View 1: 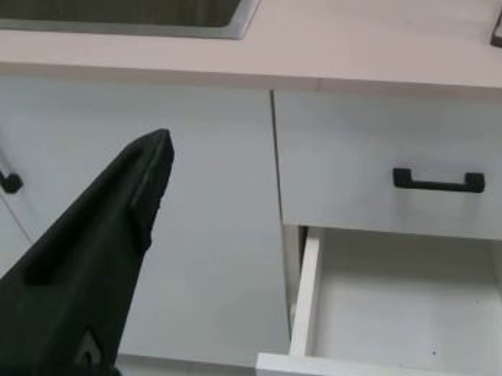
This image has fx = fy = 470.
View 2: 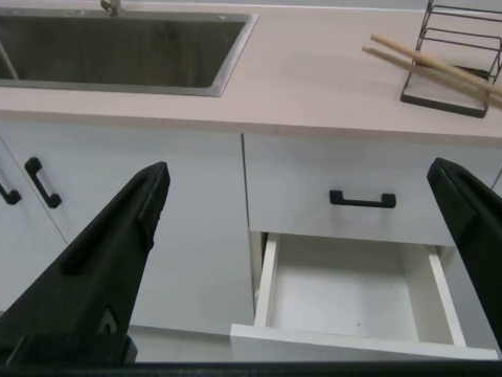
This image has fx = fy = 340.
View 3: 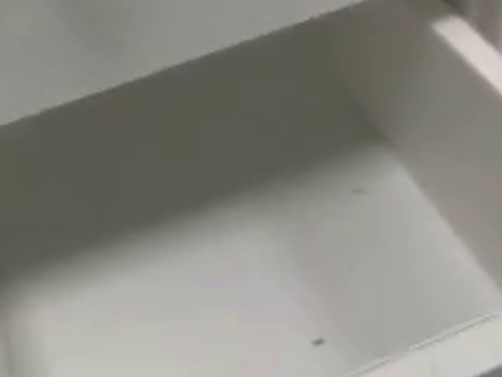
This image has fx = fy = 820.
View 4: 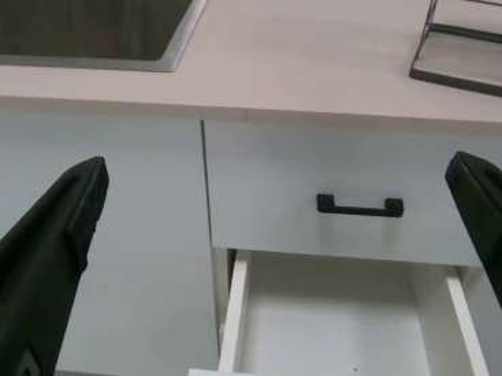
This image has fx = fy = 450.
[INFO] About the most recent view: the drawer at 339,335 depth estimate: 711 mm
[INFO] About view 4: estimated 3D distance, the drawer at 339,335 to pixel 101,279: 388 mm
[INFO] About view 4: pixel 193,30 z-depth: 606 mm
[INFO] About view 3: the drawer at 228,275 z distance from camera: 522 mm
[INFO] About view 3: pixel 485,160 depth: 467 mm
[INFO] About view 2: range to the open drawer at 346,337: 476 mm
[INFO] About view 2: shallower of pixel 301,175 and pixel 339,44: pixel 301,175
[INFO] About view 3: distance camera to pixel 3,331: 490 mm
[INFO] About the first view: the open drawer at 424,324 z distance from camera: 682 mm
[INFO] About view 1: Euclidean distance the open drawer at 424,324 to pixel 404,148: 326 mm
